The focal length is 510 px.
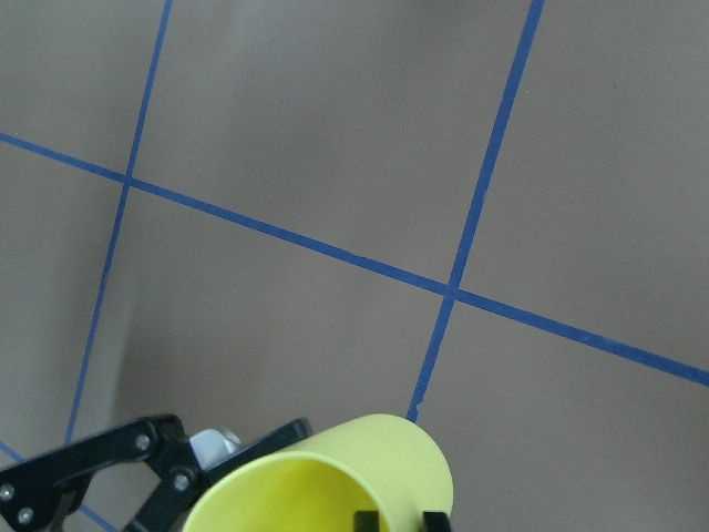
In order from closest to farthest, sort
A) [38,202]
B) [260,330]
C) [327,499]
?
[327,499] → [260,330] → [38,202]

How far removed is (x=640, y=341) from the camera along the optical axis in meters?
0.373

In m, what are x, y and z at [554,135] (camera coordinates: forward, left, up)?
(0.398, -0.155, 0.100)

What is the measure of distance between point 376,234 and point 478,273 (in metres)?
0.098

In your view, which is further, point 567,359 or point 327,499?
point 567,359

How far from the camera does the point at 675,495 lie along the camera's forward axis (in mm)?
364

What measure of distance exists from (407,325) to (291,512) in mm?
251

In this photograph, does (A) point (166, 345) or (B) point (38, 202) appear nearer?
(A) point (166, 345)

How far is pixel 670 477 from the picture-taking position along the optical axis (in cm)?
36.5

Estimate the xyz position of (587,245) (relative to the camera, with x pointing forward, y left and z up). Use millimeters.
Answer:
(388, -177, 14)

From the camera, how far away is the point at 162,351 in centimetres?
57.1

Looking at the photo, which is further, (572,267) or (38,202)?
(38,202)

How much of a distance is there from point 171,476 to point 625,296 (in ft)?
1.081

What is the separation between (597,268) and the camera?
38.5 centimetres

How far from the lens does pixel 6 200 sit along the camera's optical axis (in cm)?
69.1

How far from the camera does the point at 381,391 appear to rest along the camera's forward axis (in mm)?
460

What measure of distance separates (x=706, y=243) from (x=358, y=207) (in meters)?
0.270

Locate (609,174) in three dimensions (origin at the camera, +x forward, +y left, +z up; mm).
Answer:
(381, -191, 67)

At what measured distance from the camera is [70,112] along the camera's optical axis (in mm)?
636

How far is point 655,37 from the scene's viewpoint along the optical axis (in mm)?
369

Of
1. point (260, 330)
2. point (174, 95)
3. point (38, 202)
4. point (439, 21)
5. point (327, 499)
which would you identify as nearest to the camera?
point (327, 499)

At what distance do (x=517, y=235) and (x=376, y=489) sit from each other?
11.68 inches

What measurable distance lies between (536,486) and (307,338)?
0.233m
